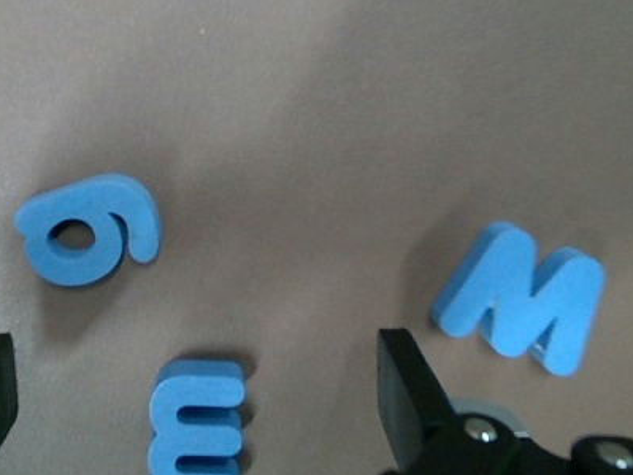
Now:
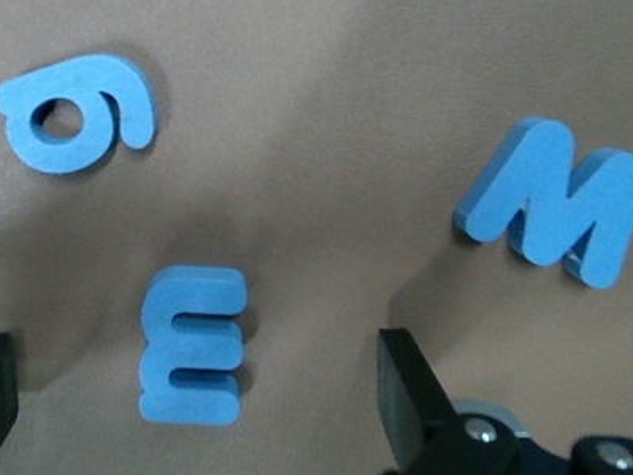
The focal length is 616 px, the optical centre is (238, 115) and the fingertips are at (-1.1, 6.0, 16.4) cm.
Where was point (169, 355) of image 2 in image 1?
[175, 444]
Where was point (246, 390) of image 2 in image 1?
[246, 469]
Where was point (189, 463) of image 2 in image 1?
out of view
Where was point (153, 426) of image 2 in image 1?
out of view
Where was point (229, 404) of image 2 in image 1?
out of view
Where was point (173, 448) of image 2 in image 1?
out of view
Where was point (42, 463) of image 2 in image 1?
out of view
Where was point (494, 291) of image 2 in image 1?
[468, 376]
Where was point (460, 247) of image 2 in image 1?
[437, 339]
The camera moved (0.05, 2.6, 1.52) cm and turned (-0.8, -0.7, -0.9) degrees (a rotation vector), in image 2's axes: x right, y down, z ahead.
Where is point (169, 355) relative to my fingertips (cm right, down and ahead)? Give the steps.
Same point in image 1: (175, 444)
Lens distortion: small
Without the rotation = (175, 444) rotated by (0.8, 0.7, 0.9) degrees = (178, 432)
Parallax in y = 432 − 355 = 77 px
Pixels from centre = 432 − 115 = 317 px
Depth = (focal length × move down − pixels from centre × move ahead) ÷ parallax = (616 × 2.6 − 317 × 1.52) ÷ 77 = (1601.6 − 481.84) ÷ 77 = 1119.76 ÷ 77 = 14.5 cm
Right of the camera = (x − centre x) × depth ÷ focal length = (169 − 238) × 14.5 ÷ 616 = -1.6 cm
Down from the camera = (y − centre y) × depth ÷ focal length = (355 − 115) × 14.5 ÷ 616 = 5.6 cm
Offset = (right, down, depth) − fingertips = (-1.6, 5.6, 14.5) − (-1.1, 6.0, 16.4) = (-0.5, -0.4, -1.9) cm
Is that point where the fingertips would close? yes
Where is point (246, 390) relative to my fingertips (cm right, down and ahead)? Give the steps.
Same point in image 1: (246, 469)
Lens distortion: small
Without the rotation = (246, 469) rotated by (0.8, 0.7, 0.9) degrees = (248, 458)
Parallax in y = 458 − 390 = 68 px
Pixels from centre = 458 − 115 = 343 px
Depth = (focal length × move down − pixels from centre × move ahead) ÷ parallax = (616 × 2.6 − 343 × 1.52) ÷ 68 = (1601.6 − 521.36) ÷ 68 = 1080.24 ÷ 68 = 15.9 cm
Right of the camera = (x − centre x) × depth ÷ focal length = (246 − 238) × 15.9 ÷ 616 = 0.2 cm
Down from the camera = (y − centre y) × depth ÷ focal length = (390 − 115) × 15.9 ÷ 616 = 7.1 cm
Offset = (right, down, depth) − fingertips = (0.2, 7.1, 15.9) − (-1.1, 6.0, 16.4) = (1.3, 1.1, -0.5) cm
Is that point where the fingertips would close? maybe
